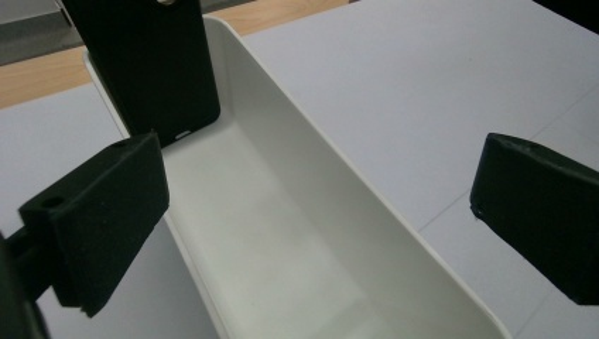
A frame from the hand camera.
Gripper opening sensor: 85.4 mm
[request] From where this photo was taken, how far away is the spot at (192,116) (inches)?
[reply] 10.5
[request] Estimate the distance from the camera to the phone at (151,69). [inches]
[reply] 8.6
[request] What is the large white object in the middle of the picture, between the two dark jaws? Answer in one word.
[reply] Bin
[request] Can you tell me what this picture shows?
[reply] Two dark gripper jaws are held open over a long white plastic bin on a pale surface, with a flat black object like a phone or phone case standing in the bin's far end.
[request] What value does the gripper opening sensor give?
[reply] 85.4 mm
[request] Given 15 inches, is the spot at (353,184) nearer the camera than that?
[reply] yes
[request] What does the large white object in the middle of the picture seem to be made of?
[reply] Smooth plastic
